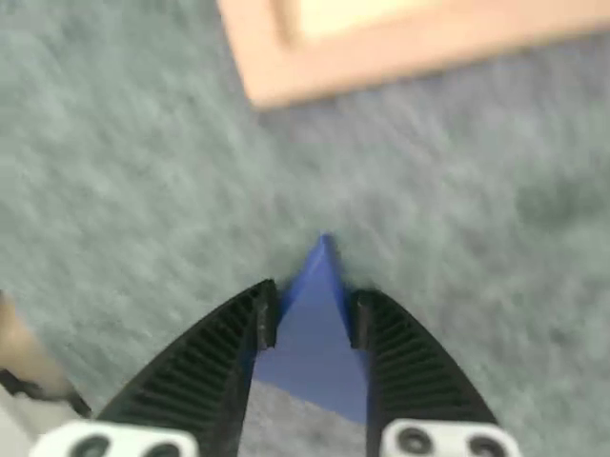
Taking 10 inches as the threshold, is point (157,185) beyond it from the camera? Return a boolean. false
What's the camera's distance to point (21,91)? Roughly 3.9 inches from the viewpoint.
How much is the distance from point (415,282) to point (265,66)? That's roughly 2.7 inches.
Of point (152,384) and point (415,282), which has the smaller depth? It looks like point (152,384) is nearer.
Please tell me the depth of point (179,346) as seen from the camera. That's 3.8 inches.
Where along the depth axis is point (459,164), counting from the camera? Around 4.0 inches.
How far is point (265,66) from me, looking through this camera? Depth: 3.3 inches.
